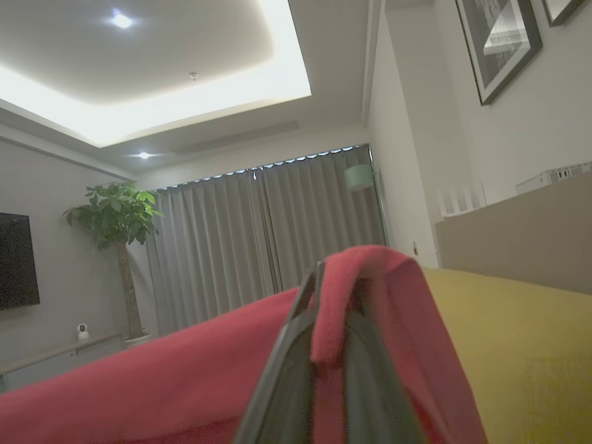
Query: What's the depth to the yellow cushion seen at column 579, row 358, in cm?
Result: approx. 31.3 cm
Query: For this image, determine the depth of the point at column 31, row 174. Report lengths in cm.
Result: approx. 281.6 cm
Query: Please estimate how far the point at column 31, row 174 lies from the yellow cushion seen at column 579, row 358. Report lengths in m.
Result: approx. 3.662 m
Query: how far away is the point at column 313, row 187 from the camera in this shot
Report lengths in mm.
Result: approx. 3781 mm
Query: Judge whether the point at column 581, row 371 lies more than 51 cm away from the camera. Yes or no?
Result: no
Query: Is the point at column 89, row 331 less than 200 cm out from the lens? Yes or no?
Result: no
